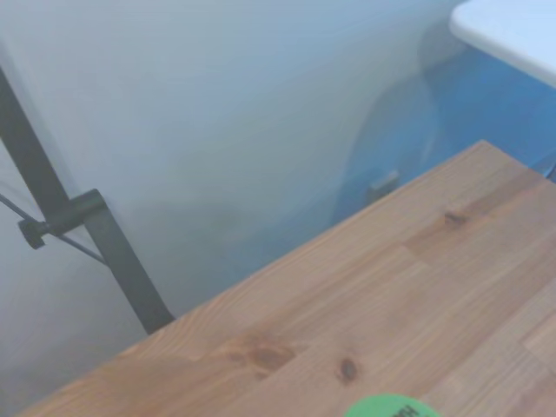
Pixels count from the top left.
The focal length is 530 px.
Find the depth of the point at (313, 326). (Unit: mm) The depth is 437 millimeters.
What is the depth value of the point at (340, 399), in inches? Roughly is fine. The camera is 15 inches from the point at (340, 399).
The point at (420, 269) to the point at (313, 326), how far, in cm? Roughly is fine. Somewhere around 11 centimeters.
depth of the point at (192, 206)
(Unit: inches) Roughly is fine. Maybe 32 inches.
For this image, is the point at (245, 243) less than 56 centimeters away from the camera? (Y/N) N.
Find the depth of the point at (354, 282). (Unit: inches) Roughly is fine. It's roughly 18 inches from the lens.
